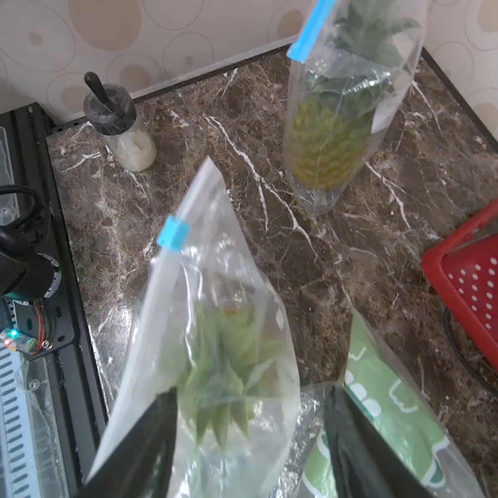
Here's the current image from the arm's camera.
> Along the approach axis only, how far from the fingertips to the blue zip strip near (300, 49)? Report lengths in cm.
Around 19.0 cm
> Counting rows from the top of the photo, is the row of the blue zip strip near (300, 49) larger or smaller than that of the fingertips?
Smaller
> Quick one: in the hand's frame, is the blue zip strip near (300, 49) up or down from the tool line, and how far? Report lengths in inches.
Up 4.7 in
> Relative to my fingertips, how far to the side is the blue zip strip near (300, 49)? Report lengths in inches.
Right 1.4 in
